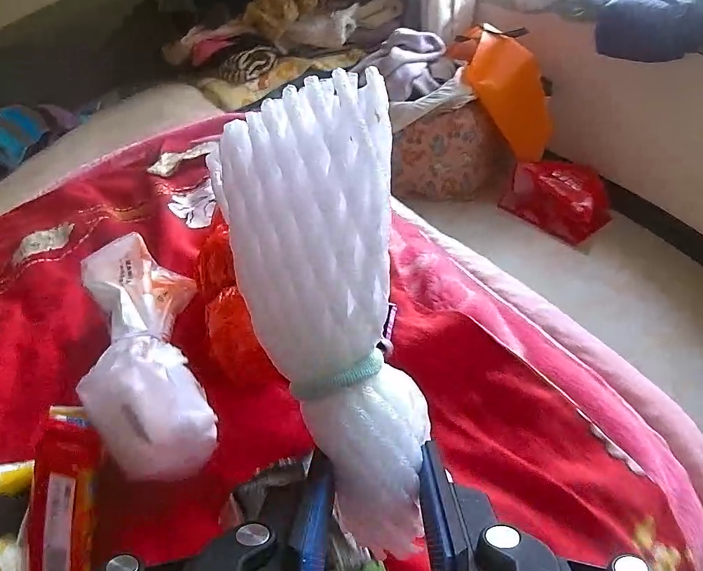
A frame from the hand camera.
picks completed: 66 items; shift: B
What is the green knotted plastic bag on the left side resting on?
The knotted plastic bag on the left is mostly white, not green, and it rests on a cloth.

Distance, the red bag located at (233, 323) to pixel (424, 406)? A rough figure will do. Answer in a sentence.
A string stretched from the red bag located at (233, 323) to pixel (424, 406) would measure 126 millimeters.

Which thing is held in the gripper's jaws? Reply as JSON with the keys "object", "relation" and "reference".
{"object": "white foam netting", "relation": "in", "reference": "gripper jaws"}

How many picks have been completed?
66 items

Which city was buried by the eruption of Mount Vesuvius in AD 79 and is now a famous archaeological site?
Pompeii was buried by the eruption of Mount Vesuvius in AD 79.

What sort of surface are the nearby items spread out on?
They are spread out on a red cloth with a pink border or pink cloth around it.

